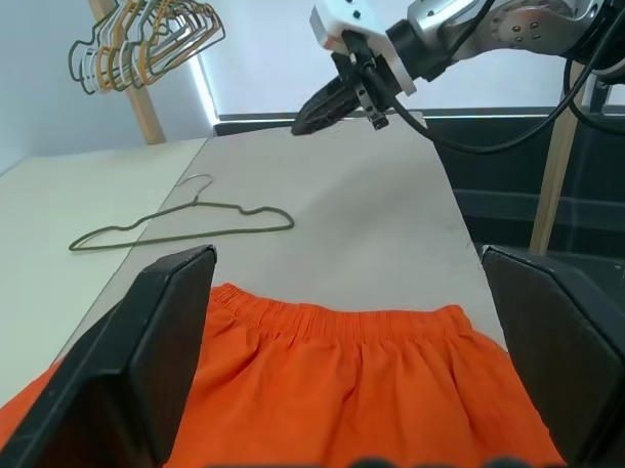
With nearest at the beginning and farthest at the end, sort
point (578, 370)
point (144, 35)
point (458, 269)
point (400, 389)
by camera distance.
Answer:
point (578, 370) → point (400, 389) → point (458, 269) → point (144, 35)

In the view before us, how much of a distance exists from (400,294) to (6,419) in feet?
1.064

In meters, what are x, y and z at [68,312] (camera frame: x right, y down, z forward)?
(-0.258, 0.084, 0.421)

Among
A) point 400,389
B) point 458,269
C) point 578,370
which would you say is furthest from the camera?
point 458,269

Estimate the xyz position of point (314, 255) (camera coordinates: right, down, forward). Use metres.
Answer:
(0.001, 0.022, 0.424)

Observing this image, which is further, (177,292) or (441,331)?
(441,331)

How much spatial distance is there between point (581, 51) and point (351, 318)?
0.280m

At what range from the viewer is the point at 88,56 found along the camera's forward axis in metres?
0.660

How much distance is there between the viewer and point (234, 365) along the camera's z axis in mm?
299

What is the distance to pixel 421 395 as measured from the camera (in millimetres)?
254

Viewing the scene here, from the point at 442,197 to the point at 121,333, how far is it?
17.47 inches

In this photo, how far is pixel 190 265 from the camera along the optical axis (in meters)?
0.087

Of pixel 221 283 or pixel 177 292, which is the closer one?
pixel 177 292

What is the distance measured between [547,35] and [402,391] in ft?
0.952

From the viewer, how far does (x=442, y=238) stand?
408 mm

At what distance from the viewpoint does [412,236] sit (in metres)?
0.418

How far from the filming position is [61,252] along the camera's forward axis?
1.715 feet

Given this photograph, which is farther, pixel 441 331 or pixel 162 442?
pixel 441 331

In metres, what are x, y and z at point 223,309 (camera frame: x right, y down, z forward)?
(-0.076, 0.065, 0.344)

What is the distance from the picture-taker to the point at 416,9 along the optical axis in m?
0.326

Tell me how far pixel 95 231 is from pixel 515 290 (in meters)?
0.571

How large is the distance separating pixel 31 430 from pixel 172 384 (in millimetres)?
23

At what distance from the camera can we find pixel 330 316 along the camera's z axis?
0.320 meters
